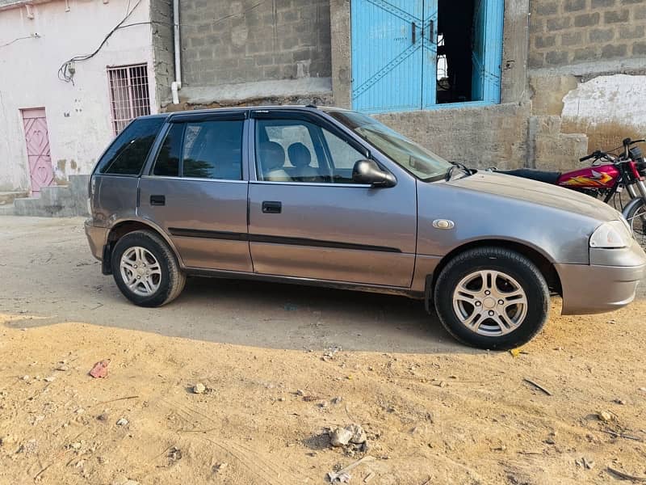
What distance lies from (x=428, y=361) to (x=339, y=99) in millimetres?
6901

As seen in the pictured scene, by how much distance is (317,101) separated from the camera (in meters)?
9.67

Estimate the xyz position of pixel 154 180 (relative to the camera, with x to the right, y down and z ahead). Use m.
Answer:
(-1.59, -0.58, 4.63)

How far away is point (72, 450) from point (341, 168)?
8.77 feet

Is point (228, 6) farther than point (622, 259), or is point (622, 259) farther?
point (228, 6)

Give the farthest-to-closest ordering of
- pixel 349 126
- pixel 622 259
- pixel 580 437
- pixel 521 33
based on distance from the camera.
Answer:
pixel 521 33, pixel 349 126, pixel 622 259, pixel 580 437

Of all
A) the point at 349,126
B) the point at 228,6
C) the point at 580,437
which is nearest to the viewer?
the point at 580,437

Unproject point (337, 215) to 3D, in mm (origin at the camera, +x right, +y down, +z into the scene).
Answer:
(118, -214, 3883)

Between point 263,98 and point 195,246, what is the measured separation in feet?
21.3

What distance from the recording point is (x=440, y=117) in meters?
8.52

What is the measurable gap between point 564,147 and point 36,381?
25.6ft

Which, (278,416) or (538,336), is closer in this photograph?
(278,416)

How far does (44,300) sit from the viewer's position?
5.19 metres

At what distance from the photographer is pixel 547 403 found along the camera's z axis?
9.57 ft

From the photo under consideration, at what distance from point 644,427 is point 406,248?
1.82 metres

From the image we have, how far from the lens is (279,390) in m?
3.16

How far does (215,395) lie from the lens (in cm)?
313

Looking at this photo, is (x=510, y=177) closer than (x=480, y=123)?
Yes

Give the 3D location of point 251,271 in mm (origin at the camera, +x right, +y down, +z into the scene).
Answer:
(-636, 255, 4359)

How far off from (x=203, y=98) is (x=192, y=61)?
1.08 m

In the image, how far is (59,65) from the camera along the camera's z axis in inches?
495

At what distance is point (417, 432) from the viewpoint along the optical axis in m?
2.68

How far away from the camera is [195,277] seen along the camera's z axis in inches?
232
